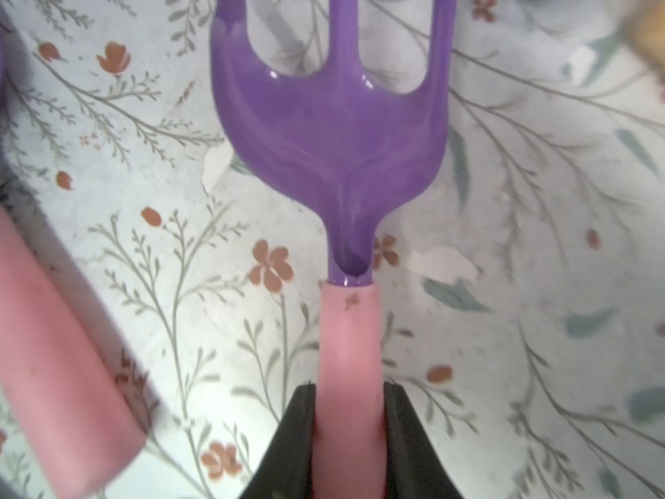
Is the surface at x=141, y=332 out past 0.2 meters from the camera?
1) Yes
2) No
2
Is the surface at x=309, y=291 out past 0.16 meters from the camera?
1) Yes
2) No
2
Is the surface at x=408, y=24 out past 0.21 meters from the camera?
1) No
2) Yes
1
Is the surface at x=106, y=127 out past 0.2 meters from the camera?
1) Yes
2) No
2
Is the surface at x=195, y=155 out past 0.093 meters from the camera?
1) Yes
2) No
1
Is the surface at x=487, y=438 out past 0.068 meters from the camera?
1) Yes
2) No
1
